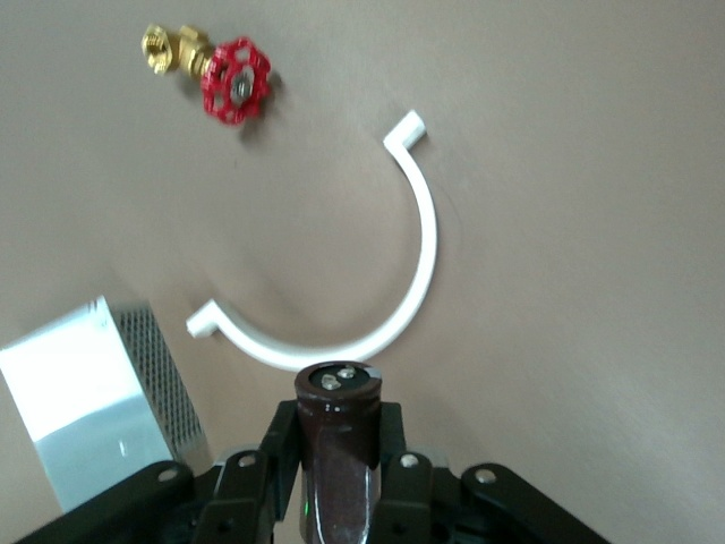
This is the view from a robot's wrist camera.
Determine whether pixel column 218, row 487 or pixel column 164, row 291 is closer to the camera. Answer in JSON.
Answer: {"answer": "pixel column 218, row 487"}
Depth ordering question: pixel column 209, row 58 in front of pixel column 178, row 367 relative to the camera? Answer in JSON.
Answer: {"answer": true}
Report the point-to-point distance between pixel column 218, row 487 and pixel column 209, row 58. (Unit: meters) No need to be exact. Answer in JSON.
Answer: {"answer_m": 0.26}
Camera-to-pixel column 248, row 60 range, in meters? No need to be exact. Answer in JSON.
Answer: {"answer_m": 0.26}
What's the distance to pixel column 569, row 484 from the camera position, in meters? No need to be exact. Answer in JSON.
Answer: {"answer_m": 0.27}
